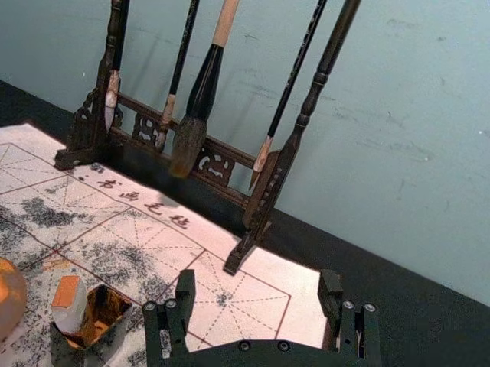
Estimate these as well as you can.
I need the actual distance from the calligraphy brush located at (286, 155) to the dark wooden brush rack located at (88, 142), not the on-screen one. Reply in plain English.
That's roughly 26 cm.
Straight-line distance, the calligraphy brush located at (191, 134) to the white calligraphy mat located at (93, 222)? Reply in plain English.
Roughly 13 cm in a straight line.
